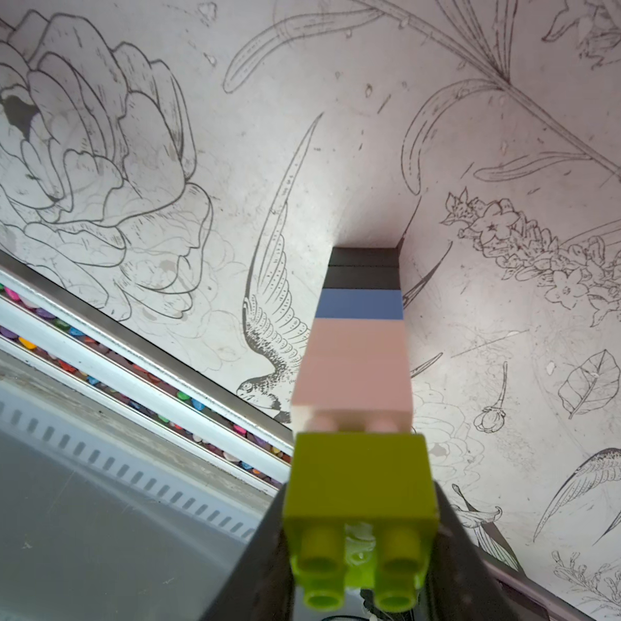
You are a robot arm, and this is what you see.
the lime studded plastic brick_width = 2.9 cm
